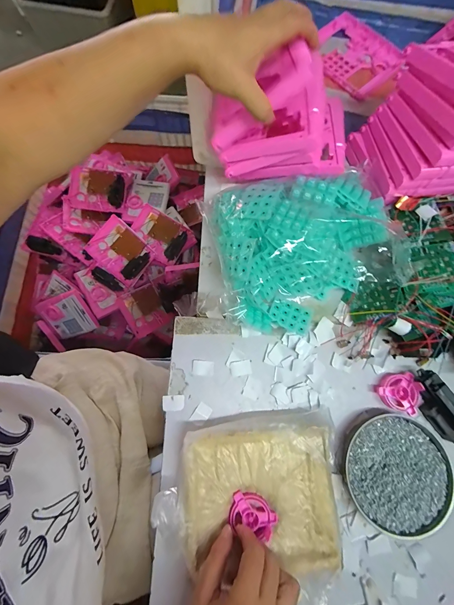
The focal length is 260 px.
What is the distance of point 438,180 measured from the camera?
36.3cm

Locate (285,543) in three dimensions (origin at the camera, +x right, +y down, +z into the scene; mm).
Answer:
(68, 282, 310)

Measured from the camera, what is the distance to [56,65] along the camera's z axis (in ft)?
0.773

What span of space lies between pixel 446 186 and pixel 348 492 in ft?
1.457

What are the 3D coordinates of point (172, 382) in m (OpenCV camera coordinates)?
(-0.077, 0.113, 0.373)

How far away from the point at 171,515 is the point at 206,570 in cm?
6.0

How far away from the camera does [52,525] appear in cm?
21.7

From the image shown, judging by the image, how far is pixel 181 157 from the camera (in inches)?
40.19

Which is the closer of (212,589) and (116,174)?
(212,589)

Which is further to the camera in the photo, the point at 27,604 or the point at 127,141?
the point at 127,141

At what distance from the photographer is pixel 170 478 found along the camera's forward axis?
0.339 m

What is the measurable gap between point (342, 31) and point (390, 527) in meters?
0.843

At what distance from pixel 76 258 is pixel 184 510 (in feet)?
2.418

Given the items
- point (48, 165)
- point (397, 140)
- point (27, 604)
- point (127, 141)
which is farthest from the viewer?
point (127, 141)

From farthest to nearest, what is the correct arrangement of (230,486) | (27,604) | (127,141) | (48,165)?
(127,141)
(230,486)
(48,165)
(27,604)

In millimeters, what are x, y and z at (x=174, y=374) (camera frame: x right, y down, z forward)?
(-75, 102, 375)

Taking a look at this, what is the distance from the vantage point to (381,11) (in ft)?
1.759

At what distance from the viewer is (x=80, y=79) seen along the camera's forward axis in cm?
23.5

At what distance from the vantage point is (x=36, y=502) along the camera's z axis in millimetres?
212

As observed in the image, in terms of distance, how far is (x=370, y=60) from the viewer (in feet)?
1.726

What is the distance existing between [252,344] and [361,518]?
25.7 centimetres

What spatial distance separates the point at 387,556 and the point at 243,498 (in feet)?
0.649

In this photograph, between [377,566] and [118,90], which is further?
[377,566]
